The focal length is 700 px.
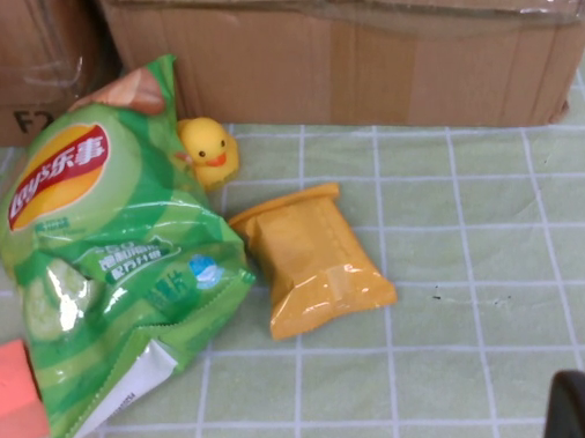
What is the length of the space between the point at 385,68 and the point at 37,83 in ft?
0.676

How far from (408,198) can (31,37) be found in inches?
9.21

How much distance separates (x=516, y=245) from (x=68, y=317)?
9.70 inches

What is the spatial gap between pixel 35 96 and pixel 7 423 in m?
0.198

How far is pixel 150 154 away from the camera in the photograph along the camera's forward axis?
1.203ft

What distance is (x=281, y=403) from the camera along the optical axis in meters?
0.351

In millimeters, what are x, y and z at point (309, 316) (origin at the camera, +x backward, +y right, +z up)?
(-366, 9, -51)

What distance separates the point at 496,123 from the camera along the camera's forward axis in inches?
18.03

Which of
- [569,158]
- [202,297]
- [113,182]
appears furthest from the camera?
[569,158]

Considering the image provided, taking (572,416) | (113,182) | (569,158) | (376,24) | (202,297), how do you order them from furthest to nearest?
(569,158), (376,24), (113,182), (202,297), (572,416)

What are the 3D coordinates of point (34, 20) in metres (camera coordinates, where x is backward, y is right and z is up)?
(-0.391, -0.139, 0.107)

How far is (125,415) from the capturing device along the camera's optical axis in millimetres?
353

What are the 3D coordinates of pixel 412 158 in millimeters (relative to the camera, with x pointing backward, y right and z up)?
(-449, 77, 39)

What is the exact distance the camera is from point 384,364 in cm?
36.1

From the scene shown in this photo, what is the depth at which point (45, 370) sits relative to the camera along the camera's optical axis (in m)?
0.323

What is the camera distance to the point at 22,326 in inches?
15.26

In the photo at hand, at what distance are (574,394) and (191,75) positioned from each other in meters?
0.373

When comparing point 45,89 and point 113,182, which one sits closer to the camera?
point 113,182

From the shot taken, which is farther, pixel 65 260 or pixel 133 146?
pixel 133 146

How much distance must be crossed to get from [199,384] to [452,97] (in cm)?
23.4

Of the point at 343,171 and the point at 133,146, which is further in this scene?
the point at 343,171

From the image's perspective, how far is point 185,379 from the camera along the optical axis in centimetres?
36.3

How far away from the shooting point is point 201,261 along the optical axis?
317 millimetres
